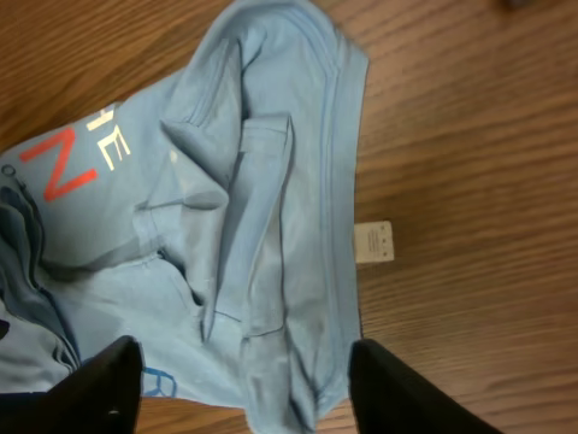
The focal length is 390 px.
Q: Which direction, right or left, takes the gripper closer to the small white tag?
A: Right.
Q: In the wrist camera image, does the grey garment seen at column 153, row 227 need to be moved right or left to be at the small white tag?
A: Right.
